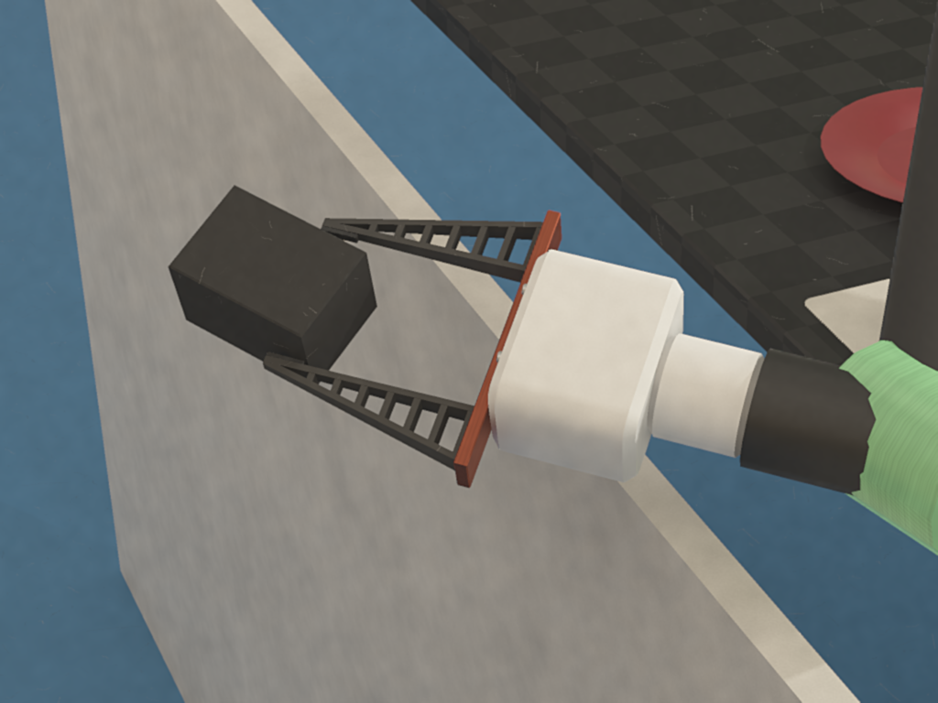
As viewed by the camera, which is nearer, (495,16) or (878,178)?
(878,178)

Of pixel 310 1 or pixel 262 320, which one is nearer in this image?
pixel 262 320

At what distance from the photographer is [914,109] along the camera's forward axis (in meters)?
1.752

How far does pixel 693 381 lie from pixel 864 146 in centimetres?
83.5

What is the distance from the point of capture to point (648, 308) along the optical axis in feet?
3.047

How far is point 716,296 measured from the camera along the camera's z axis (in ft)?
5.214

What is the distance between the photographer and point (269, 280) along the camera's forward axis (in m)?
0.953

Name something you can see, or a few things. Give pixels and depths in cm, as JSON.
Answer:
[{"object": "box", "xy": [273, 282], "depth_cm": 95.2}]

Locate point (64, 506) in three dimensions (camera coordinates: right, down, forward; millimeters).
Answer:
(-427, 164, 2396)

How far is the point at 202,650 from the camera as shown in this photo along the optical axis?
6.521 feet

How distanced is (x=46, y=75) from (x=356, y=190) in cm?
212.2

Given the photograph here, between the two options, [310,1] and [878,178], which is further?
[310,1]

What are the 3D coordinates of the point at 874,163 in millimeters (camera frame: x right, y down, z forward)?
(302, -140, 1689)

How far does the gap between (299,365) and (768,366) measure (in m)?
0.196

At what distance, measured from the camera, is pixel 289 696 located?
1.708 metres

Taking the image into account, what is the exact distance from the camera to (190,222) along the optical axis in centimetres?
164.4

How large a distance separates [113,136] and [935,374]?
3.455 feet

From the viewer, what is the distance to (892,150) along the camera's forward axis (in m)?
1.709
